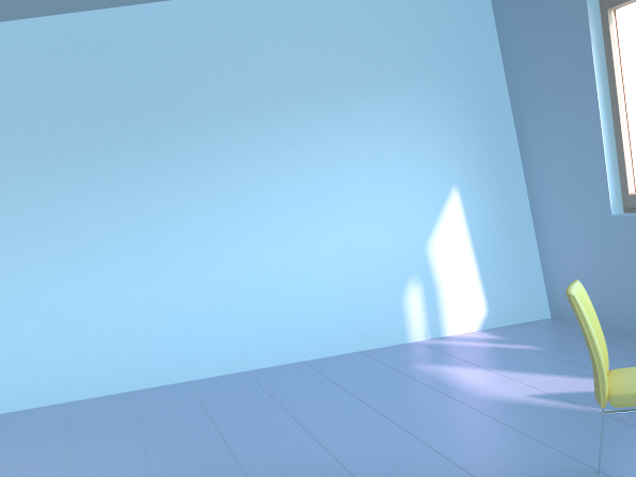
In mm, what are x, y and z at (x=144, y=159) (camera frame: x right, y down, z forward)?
(-1132, -517, 6137)

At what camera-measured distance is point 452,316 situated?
651 cm

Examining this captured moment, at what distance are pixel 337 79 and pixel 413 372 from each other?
2135 millimetres

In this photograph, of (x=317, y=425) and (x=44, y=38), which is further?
(x=44, y=38)

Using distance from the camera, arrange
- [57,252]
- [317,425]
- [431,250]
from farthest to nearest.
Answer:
[431,250], [57,252], [317,425]

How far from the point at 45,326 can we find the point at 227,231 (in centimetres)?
134

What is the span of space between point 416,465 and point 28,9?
3.78m

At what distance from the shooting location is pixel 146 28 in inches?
245

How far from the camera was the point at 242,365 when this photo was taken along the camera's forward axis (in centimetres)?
624

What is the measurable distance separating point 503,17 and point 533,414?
129 inches

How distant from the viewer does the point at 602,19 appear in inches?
221

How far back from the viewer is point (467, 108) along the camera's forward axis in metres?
6.67

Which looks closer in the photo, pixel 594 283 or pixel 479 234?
pixel 594 283

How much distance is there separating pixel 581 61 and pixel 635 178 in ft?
2.53

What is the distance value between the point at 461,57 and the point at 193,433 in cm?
337

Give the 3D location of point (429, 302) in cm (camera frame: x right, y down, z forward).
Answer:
(75, 43, 647)

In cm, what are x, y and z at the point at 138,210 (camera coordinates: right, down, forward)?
(-117, -18, 609)

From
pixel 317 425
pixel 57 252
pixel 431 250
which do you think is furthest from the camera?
pixel 431 250

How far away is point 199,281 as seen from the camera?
617 centimetres

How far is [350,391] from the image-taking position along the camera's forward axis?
5253mm

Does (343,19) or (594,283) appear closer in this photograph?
(594,283)

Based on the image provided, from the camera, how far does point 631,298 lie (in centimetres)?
564

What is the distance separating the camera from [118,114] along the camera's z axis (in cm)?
613
